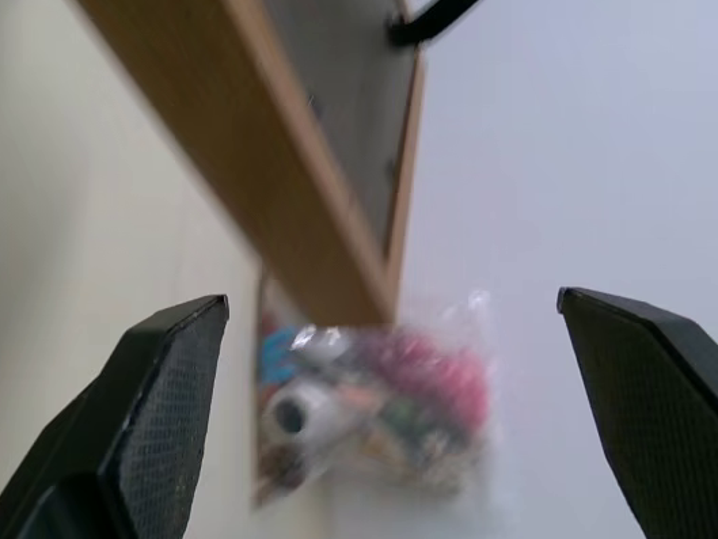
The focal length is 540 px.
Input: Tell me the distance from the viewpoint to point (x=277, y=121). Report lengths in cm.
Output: 10.1 centimetres
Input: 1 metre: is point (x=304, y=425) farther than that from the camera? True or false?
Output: False
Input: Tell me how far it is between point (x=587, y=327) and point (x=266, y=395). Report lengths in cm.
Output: 38.4 centimetres
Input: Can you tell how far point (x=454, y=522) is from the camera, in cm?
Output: 58.3 centimetres
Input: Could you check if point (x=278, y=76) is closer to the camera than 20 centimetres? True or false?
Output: True
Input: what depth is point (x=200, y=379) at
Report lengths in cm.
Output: 8.8 centimetres
